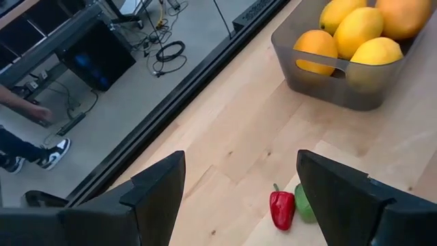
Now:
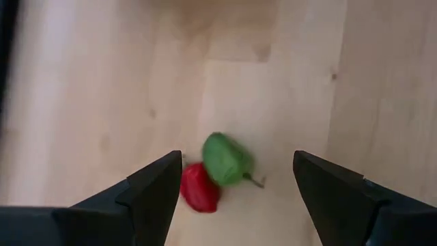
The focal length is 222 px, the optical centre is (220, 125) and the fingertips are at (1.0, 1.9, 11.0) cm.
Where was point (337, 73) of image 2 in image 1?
[414, 187]
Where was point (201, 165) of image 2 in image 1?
[291, 196]
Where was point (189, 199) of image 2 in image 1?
[274, 217]
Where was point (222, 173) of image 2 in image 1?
[305, 206]
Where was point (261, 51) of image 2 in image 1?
[360, 150]
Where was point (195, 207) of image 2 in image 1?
[276, 223]
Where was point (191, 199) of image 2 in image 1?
[276, 217]
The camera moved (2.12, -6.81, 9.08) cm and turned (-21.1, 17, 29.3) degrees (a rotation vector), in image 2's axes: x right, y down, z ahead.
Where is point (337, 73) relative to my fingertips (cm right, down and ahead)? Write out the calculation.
Same point in image 1: (414, 187)
Lens distortion: small
Corrected for the turn = (414, 187) rotated by (21.1, -17, -29.3) degrees = (311, 30)
Shift in y = 30 - 73 = -43 px
Pixels from centre = 30 - 125 = -95 px
Depth = (focal length · move down - pixels from centre · move ahead) / shift = (222 · (-6.81) - (-95) · 9.08) / (-43) = (-1511.82 - (-862.6)) / (-43) = -649.22 / (-43) = 15.1 cm
Right of the camera = (x - centre x) · depth / focal length = (337 - 220) · 15.1 / 222 = 8.0 cm
Down from the camera = (y - centre y) · depth / focal length = (73 - 125) · 15.1 / 222 = -3.5 cm
Offset = (right, down, depth) - fingertips = (8.0, -3.5, 15.1) - (1.0, 1.9, 11.0) = (7.0, -5.4, 4.1) cm
Between the fingers? no
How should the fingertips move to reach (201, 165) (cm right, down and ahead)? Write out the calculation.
Same point in image 1: (291, 196)
Lens distortion: small
Corrected for the turn = (291, 196) rotated by (21.1, -17, -29.3) degrees = (227, 89)
Shift in y = 89 - 165 = -76 px
Pixels from centre = 89 - 125 = -36 px
Depth = (focal length · move down - pixels from centre · move ahead) / shift = (222 · (-6.81) - (-36) · 9.08) / (-76) = (-1511.82 - (-326.88)) / (-76) = -1184.94 / (-76) = 15.6 cm
Right of the camera = (x - centre x) · depth / focal length = (201 - 220) · 15.6 / 222 = -1.3 cm
Down from the camera = (y - centre y) · depth / focal length = (165 - 125) · 15.6 / 222 = 2.8 cm
Offset = (right, down, depth) - fingertips = (-1.3, 2.8, 15.6) - (1.0, 1.9, 11.0) = (-2.3, 0.9, 4.6) cm
Between the fingers? no
